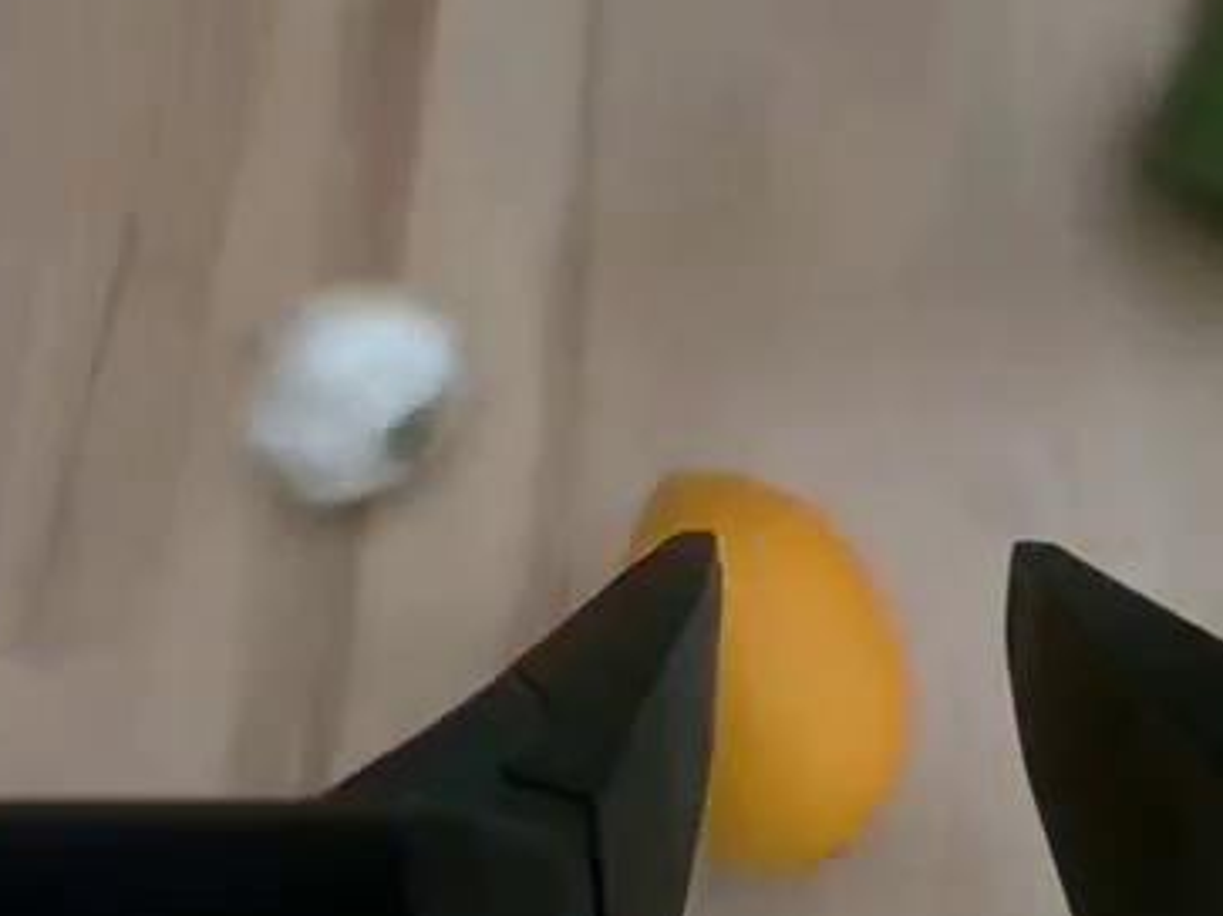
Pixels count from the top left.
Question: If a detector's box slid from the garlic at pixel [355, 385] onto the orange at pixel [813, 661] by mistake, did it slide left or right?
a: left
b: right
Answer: b

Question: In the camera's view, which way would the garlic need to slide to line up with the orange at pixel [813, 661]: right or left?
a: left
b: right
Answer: b

